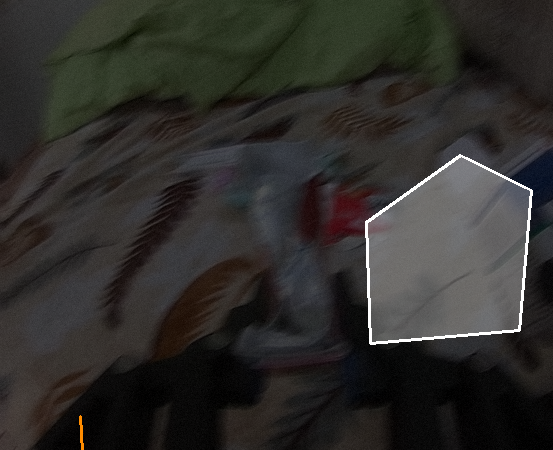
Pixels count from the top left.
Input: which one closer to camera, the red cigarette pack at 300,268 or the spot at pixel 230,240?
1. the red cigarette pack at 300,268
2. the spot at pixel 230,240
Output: 1
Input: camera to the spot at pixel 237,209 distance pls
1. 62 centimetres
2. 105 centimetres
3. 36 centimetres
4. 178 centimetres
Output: 3
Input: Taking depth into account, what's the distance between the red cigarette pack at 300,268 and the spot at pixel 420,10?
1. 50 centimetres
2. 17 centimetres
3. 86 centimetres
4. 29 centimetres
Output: 3
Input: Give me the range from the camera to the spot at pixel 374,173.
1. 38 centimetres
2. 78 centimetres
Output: 1
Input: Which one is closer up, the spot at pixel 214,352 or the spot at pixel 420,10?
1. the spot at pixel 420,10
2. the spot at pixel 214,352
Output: 2
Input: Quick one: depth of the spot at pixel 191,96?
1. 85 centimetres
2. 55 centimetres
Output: 2
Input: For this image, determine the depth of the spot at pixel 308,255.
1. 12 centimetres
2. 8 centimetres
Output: 2
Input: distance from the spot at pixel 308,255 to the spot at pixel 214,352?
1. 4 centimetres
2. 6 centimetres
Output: 1
